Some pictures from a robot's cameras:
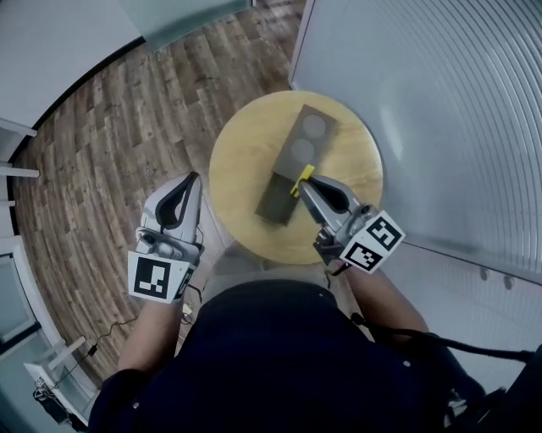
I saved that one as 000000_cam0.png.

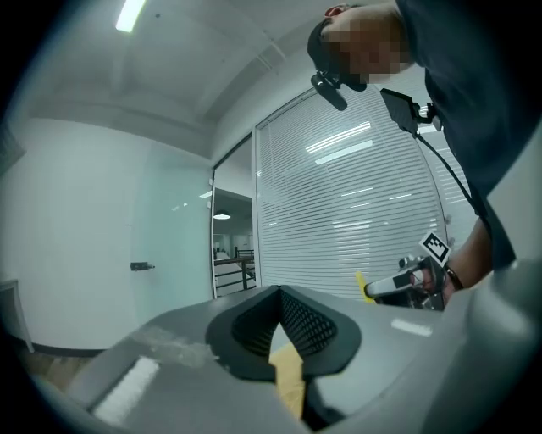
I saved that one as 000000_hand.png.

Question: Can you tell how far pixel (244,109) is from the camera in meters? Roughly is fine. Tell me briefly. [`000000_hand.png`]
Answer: Pixel (244,109) appears at a camera distance of 1.37 meters.

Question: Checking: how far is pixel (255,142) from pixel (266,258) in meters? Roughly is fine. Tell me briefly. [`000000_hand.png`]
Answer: Going straight from pixel (255,142) to pixel (266,258) covers 1.04 meters.

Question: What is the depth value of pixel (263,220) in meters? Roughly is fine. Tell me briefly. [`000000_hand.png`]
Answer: Along the camera's viewing axis, pixel (263,220) is 0.94 meters out.

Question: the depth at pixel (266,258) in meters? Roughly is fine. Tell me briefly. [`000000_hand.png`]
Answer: Pixel (266,258) sits 0.88 meters from the camera.

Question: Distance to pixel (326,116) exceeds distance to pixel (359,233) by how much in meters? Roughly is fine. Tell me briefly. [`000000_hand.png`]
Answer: The range offset of pixel (326,116) beyond pixel (359,233) is 0.15 meters.

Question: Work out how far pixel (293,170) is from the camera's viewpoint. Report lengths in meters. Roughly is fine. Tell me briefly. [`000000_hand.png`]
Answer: Looking through the camera, pixel (293,170) is about 0.84 meters away.

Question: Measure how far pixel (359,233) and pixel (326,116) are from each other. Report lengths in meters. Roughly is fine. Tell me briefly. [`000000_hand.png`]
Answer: Going straight from pixel (359,233) to pixel (326,116) covers 0.79 meters.

